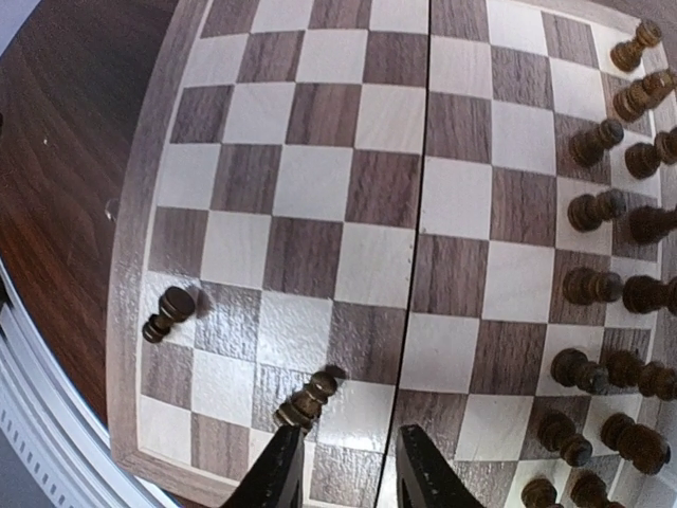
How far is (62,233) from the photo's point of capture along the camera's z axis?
0.617 feet

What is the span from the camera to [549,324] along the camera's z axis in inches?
5.00

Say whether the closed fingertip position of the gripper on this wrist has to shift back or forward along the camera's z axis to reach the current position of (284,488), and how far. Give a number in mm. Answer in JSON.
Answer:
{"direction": "back", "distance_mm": 26}

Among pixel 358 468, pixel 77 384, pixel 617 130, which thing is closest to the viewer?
pixel 617 130

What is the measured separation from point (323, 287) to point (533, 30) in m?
0.158

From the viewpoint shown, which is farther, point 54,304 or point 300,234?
point 54,304

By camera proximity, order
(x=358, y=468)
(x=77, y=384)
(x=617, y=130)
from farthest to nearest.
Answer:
(x=77, y=384) > (x=358, y=468) > (x=617, y=130)

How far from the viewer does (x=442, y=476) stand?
64mm

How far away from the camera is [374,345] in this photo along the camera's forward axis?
0.135m

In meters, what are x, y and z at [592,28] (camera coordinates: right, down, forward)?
(0.132, -0.118, 0.132)

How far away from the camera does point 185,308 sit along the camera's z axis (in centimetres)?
13.9

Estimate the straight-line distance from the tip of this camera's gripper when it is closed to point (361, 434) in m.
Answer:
0.045

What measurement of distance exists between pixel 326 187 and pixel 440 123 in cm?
5.4

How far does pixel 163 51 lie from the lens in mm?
160

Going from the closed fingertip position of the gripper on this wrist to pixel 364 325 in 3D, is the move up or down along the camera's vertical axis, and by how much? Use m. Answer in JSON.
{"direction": "up", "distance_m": 0.026}

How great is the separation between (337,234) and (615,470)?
17.6 cm

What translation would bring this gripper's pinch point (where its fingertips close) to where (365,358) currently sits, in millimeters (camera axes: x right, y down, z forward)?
(7, -13, 43)

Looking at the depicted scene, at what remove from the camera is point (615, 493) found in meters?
0.115

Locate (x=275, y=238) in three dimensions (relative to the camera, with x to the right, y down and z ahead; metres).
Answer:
(-0.027, -0.005, 0.143)

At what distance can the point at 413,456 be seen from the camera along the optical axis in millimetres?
75

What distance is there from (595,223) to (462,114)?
7.0cm

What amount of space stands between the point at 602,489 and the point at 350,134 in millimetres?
194

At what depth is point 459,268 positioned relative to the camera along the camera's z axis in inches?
5.24

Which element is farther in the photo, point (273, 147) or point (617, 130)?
point (273, 147)

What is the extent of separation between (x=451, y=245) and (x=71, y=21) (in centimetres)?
35.6

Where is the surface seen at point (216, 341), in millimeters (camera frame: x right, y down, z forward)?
(-54, 38, 143)

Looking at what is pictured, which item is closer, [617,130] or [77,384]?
[617,130]
